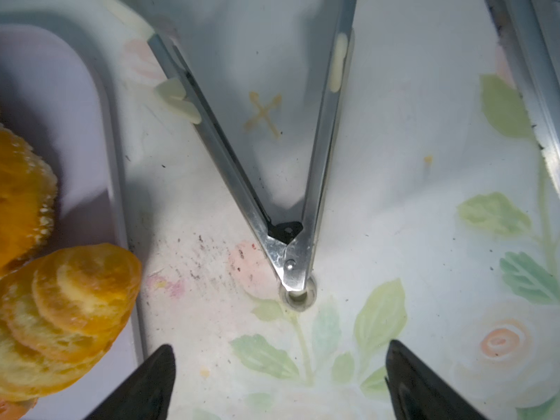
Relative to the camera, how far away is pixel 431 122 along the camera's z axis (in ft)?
0.436

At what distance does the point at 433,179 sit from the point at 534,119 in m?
0.056

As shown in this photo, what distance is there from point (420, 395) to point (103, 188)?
7.11 inches

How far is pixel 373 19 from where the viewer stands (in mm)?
125

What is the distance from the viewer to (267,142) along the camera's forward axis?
13.8 centimetres

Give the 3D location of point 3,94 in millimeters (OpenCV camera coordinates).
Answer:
(-159, -62, 137)

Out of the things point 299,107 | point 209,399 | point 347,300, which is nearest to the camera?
point 299,107

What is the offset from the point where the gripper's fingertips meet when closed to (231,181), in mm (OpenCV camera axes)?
(-23, -68, 32)

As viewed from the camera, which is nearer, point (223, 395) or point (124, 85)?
point (124, 85)

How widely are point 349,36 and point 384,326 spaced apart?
0.158m

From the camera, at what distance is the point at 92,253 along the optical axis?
0.115 m

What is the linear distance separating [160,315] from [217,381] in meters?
0.064

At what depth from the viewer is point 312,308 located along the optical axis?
15.7cm

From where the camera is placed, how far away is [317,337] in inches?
6.33

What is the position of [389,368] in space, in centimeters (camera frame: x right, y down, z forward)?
(4.2, 5.8, 9.0)

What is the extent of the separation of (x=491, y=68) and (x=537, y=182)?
0.065 metres

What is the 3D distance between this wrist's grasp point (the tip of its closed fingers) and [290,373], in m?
0.095

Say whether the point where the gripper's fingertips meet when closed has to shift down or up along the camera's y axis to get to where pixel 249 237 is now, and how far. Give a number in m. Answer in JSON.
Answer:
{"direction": "up", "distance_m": 0.038}

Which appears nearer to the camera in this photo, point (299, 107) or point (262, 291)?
point (299, 107)

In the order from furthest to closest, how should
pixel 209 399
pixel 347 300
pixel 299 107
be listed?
1. pixel 209 399
2. pixel 347 300
3. pixel 299 107

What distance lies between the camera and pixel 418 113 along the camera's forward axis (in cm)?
13.2

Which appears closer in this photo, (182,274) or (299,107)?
(299,107)

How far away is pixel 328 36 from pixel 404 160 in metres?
0.074

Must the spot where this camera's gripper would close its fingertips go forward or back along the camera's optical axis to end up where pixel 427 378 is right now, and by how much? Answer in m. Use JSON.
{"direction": "back", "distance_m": 0.020}

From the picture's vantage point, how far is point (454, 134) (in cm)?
13.3

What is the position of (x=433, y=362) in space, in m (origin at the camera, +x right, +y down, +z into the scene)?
(0.106, 0.098, 0.160)

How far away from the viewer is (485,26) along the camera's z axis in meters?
0.124
